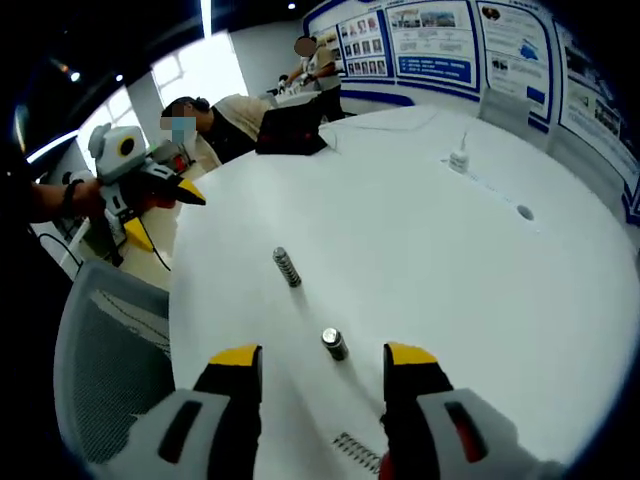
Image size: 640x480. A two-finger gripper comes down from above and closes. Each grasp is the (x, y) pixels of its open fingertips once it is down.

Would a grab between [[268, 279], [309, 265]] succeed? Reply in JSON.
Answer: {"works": true}

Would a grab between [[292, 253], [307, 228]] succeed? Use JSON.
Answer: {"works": false, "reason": "misses"}

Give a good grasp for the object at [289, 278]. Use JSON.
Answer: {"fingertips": [[273, 278], [302, 262]]}

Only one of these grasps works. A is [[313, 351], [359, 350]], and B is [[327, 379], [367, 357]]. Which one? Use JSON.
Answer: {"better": "A", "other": "slips"}

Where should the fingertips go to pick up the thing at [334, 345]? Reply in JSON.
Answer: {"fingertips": [[316, 357], [355, 337]]}

